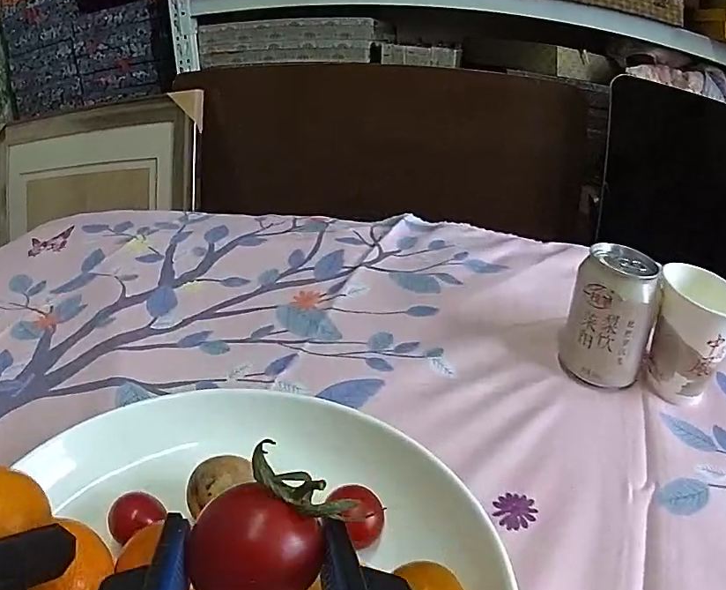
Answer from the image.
> How far is the plate at 439,481 from where the picture was taken?
24.2 cm
> Say the depth of the red tomato at 254,551.
10.1 cm
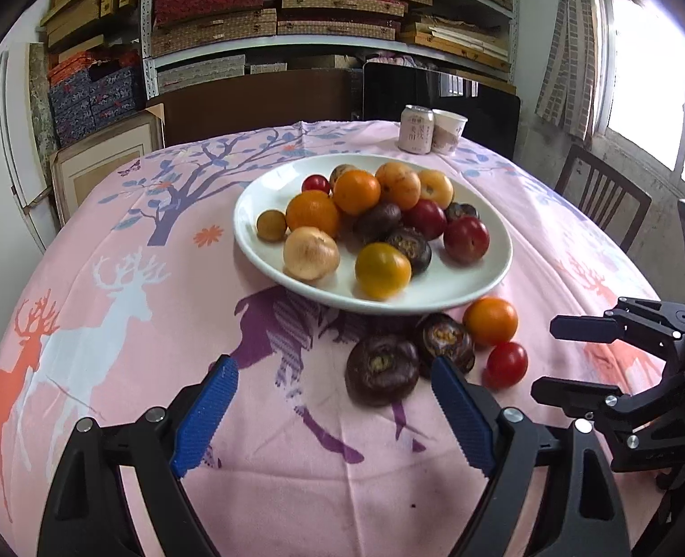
> How far is the pink patterned tablecloth at 113,304 from where the picture was taken?
17.6 cm
> Say the depth of the spot at 332,413.
14.1 cm
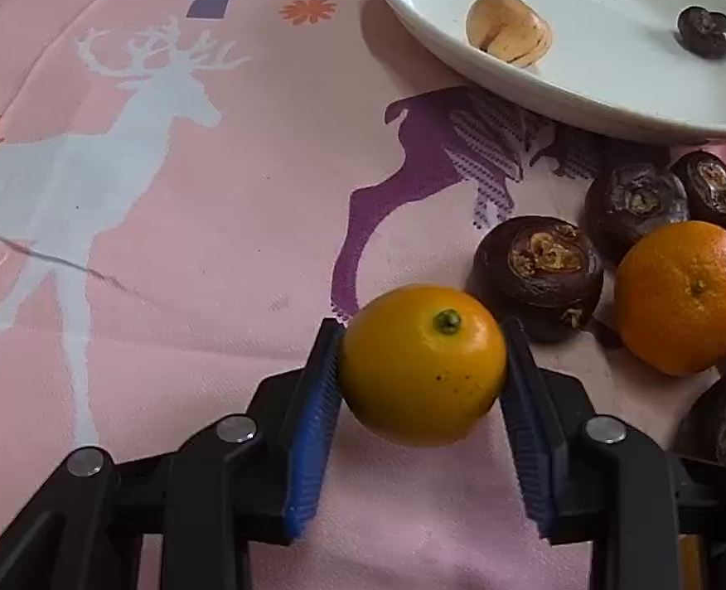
> How far is the small yellow-orange citrus at 423,365 from where the picture was taken?
9.7 cm
> Say the depth of the tan fruit at 508,38.
19.0 cm
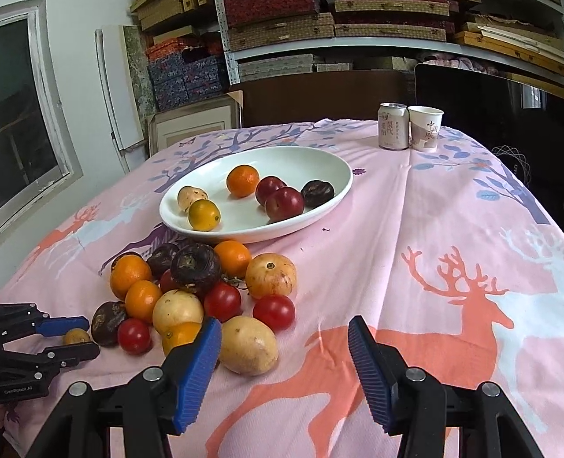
> How far is the can at 394,125 from where the picture was taken?
46.9 cm
> Say the depth of the white plate at 328,164.
38.7 cm
